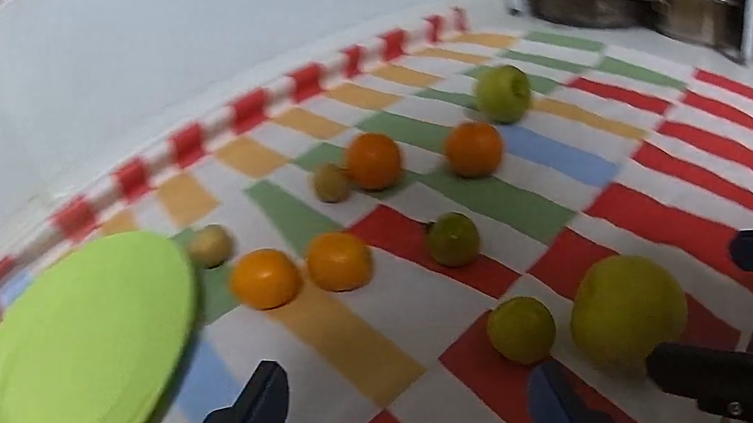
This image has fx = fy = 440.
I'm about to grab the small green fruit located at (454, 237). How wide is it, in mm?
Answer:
28 mm, roughly.
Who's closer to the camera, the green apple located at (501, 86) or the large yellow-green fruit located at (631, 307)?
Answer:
The large yellow-green fruit, I think.
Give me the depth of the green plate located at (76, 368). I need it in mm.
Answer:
I'd estimate 211 mm.
